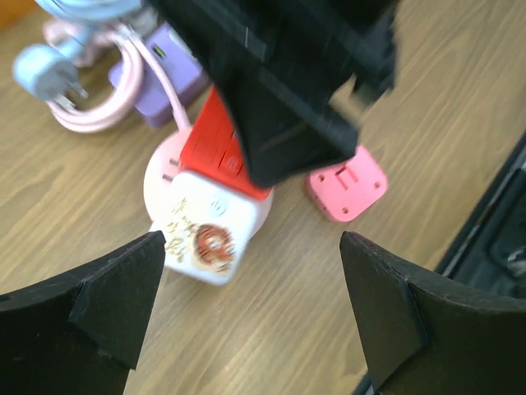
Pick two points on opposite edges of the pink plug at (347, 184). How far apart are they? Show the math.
Actual size ~ 6.8 cm
Edges: (318, 206), (377, 164)
Size in pixels = sqrt((377 - 318)**2 + (206 - 164)**2) = 72 px
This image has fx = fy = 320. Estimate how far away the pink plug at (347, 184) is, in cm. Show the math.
Depth = focal length * actual size / size in pixels = 320 * 6.8 / 72 = 30.2 cm
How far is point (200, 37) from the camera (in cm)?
11.5
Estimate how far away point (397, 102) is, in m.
0.330
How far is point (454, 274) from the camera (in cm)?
31.2
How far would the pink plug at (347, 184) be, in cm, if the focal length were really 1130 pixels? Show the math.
Depth = focal length * actual size / size in pixels = 1130 * 6.8 / 72 = 106.7 cm
